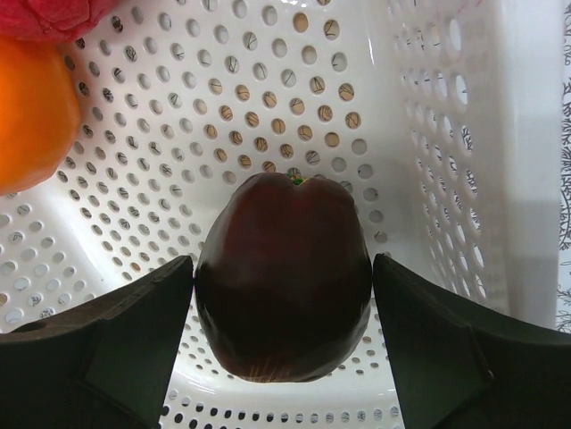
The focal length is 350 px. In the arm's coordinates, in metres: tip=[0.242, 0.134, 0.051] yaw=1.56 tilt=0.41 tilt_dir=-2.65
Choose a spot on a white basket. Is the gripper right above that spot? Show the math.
White basket: at (205, 94)
Going straight down, the gripper lands at: (282, 263)
Error right in the picture: about -0.042 m
Error up in the picture: about 0.062 m
Picture right, in the arm's axes = (cos(yaw), sin(yaw)) = (cos(1.56), sin(1.56)) = (0.011, 1.000)
Picture up, in the arm's axes = (-sin(yaw), cos(yaw)) = (-1.000, 0.011)
Move = error right * picture right + error up * picture up = -0.042 * (0.011, 1.000) + 0.062 * (-1.000, 0.011) = (-0.062, -0.041) m
Target = tip + move = (0.242, 0.134) + (-0.062, -0.041) = (0.180, 0.093) m
Length of the move = sqrt((-0.062)^2 + (-0.041)^2) = 0.074 m
Lined up (within 0.02 m)? 0.074 >= 0.02, so no
